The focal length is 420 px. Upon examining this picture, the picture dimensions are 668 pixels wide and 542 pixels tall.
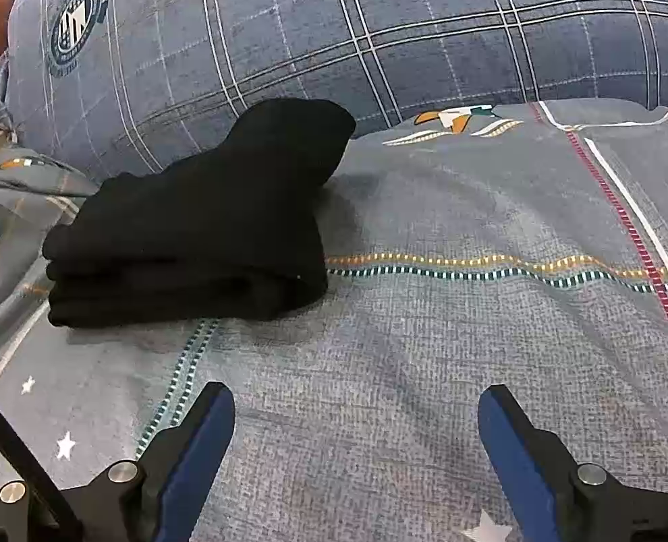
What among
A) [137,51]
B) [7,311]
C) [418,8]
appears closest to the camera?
[7,311]

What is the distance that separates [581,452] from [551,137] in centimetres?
24.7

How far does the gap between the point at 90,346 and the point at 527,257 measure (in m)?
0.268

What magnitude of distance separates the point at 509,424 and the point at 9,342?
0.402 m

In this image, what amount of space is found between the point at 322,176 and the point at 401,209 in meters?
0.054

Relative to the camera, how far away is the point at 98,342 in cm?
24.1

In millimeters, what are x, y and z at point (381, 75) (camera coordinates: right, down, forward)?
(49, -209, 404)

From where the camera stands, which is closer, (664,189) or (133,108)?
(664,189)

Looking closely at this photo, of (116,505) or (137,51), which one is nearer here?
(116,505)

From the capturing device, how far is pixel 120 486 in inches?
2.69

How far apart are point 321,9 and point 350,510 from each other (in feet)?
1.473

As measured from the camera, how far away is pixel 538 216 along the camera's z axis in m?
0.200

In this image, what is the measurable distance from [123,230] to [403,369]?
0.514 ft

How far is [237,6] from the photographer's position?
400 millimetres

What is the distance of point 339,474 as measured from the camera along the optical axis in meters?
0.135

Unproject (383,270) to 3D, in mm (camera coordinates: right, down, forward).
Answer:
(25, 0, 204)

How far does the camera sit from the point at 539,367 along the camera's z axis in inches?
5.49

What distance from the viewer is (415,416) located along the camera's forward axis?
0.141 m

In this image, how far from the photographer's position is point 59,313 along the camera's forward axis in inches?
9.61

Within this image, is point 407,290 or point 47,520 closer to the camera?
point 47,520

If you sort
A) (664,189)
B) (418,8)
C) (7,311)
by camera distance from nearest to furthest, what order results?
(664,189) < (7,311) < (418,8)

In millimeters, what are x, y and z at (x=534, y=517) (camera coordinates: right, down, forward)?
(41, 51, 68)

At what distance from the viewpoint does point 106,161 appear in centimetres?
51.3
